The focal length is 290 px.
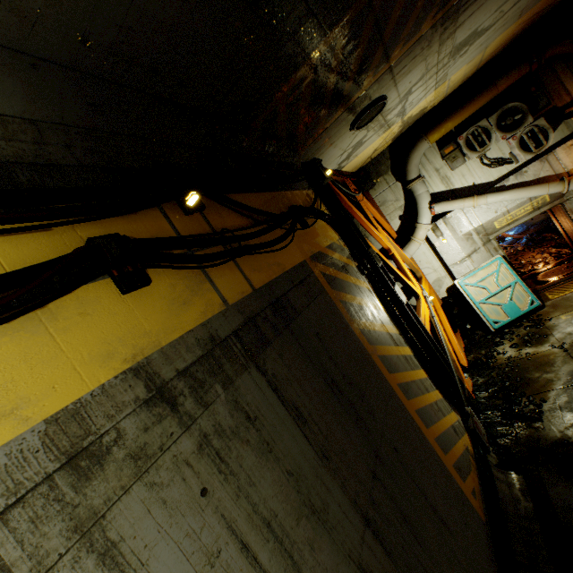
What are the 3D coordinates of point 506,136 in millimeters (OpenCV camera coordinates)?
(6323, -4314, 8242)

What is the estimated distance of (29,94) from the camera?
1737 mm

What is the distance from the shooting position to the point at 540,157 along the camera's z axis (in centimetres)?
852

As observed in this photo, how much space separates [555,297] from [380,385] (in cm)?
913

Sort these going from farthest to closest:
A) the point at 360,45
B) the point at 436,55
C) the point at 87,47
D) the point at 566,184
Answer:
the point at 566,184 → the point at 436,55 → the point at 360,45 → the point at 87,47

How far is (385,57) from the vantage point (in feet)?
13.8

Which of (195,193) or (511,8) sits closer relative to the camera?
(195,193)

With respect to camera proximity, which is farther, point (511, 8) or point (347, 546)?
point (511, 8)

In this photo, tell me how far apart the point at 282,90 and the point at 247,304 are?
262cm

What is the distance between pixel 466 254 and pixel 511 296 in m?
1.86

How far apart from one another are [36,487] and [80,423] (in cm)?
25

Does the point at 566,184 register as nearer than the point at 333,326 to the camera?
No

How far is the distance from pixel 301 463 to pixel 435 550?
6.55 ft

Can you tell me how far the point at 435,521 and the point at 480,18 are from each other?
7708mm

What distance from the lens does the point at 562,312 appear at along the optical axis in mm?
8281

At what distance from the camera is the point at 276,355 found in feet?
8.27

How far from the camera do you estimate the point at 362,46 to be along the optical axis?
140 inches

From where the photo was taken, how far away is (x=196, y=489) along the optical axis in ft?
5.05

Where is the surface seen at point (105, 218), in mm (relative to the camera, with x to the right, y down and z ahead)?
(-1201, -454, 1897)

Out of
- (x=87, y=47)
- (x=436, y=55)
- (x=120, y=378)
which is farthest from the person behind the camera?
(x=436, y=55)

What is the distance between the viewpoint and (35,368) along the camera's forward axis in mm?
1298

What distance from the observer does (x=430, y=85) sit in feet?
22.1

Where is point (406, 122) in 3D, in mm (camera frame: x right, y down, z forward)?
(3609, -4923, 8586)
